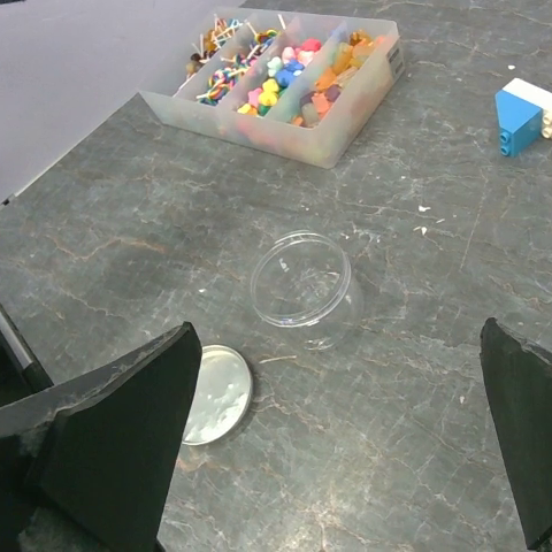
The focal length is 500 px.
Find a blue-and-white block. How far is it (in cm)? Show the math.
Location: (520, 114)
Edge pixels: (500, 124), (541, 119)
Span in pixels = sqrt((541 - 500)**2 + (124 - 119)**2) = 41 px
Actual span ~ 3.8 cm
Distance = focal length * actual span / span in pixels = 500 * 3.8 / 41 = 46.3 cm
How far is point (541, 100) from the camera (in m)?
0.45
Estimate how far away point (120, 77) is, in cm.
77.3
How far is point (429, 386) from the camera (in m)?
0.37
